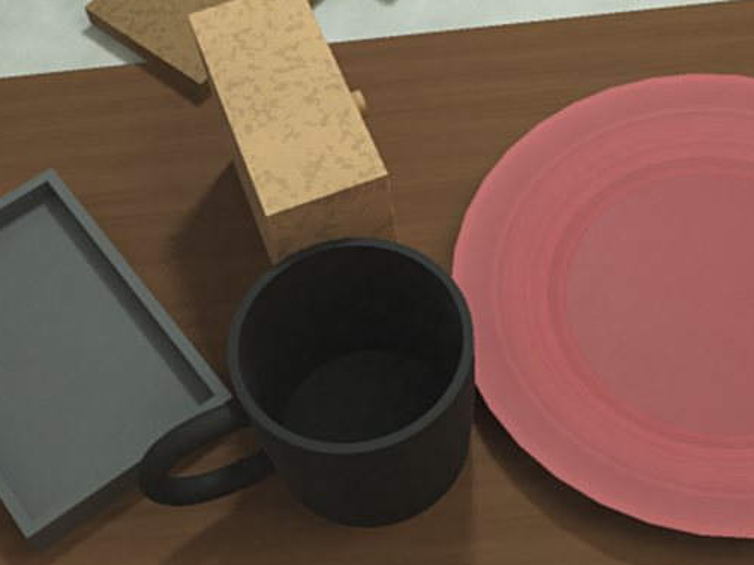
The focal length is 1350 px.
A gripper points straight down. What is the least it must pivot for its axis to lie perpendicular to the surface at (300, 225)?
90°
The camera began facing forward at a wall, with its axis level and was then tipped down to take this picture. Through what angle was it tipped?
58°
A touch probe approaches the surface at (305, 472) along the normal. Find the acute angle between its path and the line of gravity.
88°
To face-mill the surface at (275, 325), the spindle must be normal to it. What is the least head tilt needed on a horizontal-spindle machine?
2°
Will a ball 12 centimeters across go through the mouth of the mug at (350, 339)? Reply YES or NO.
NO
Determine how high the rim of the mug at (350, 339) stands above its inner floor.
7 centimeters
